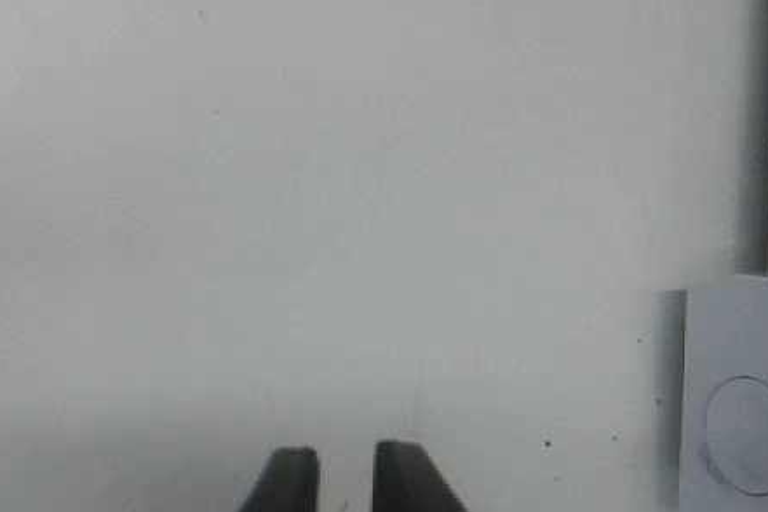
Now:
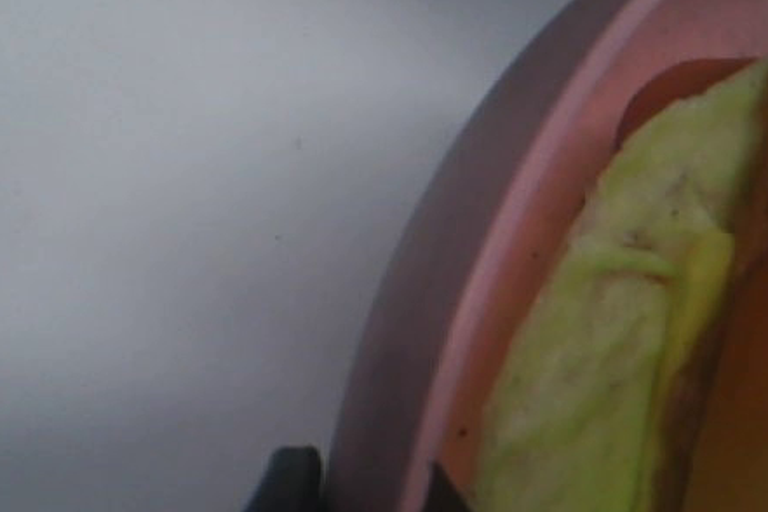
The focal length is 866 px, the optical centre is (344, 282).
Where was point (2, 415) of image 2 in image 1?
[11, 351]
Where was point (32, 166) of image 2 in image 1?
out of view
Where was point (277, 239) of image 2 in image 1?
[219, 119]
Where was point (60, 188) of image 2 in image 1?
out of view
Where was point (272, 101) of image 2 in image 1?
out of view
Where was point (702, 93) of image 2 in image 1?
out of view
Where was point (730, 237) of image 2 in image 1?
out of view
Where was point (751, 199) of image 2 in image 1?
out of view
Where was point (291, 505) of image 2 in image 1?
on the gripper
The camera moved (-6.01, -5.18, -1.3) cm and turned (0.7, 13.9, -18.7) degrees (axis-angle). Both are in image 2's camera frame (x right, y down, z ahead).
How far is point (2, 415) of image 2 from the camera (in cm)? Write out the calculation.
In image 1: (11, 351)
Lens distortion: small
With the camera's turn undone = (11, 351) rotated by (-0.7, -13.9, 18.7) degrees = (-265, 209)
Parallax in x = -265 - 2 = -267 px
Pixels from centre = -265 - 344 = -609 px
Depth = (focal length * move right - pixels from centre * move ahead) / parallax = (866 * (-6.01) - (-609) * (-1.3)) / (-267) = (-5204.66 - 791.7) / (-267) = -5996.36 / (-267) = 22.5 cm
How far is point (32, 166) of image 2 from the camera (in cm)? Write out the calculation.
In image 1: out of view, so can't triangulate
Estimated depth ≈ 21.7 cm
